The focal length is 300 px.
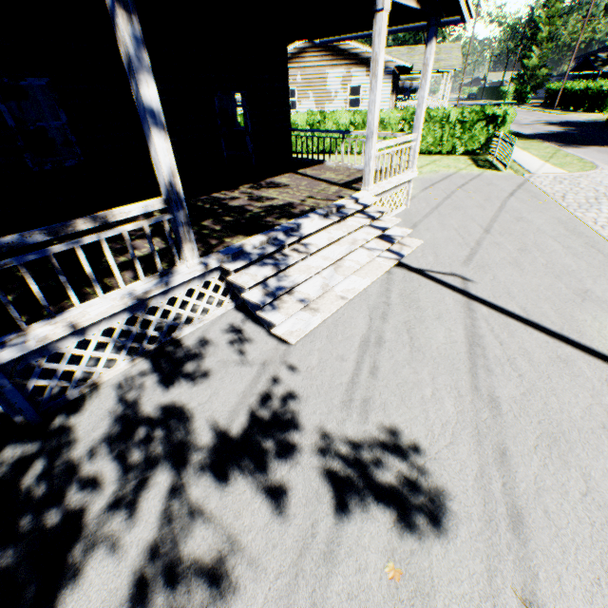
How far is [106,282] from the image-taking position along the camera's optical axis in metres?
4.34

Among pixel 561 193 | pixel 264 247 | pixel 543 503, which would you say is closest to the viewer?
pixel 543 503

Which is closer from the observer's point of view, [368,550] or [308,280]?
[368,550]

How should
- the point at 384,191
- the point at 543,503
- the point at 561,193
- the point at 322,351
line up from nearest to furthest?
the point at 543,503
the point at 322,351
the point at 384,191
the point at 561,193

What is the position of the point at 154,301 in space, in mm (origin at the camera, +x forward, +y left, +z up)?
(4312, 2123, 34)

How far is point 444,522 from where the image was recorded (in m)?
2.65

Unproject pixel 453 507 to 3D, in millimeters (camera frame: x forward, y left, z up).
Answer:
(2740, -1349, -1837)

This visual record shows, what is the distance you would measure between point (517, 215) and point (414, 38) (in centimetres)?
9948

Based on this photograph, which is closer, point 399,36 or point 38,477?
point 38,477

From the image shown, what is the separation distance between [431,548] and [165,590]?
213 cm

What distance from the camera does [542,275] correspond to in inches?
237

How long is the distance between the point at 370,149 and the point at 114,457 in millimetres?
7330

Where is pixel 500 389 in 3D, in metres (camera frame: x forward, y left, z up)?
(3.78, -2.44, -1.07)

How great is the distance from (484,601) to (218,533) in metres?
2.11

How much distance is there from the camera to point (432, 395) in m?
3.75

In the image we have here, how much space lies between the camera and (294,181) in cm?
894

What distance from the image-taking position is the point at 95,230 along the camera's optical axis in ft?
20.2

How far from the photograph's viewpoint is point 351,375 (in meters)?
4.06

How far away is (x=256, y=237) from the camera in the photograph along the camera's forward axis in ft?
17.4

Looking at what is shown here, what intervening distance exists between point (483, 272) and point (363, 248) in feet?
8.08

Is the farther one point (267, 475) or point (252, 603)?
point (267, 475)

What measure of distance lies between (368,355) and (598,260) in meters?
5.93

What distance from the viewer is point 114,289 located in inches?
165
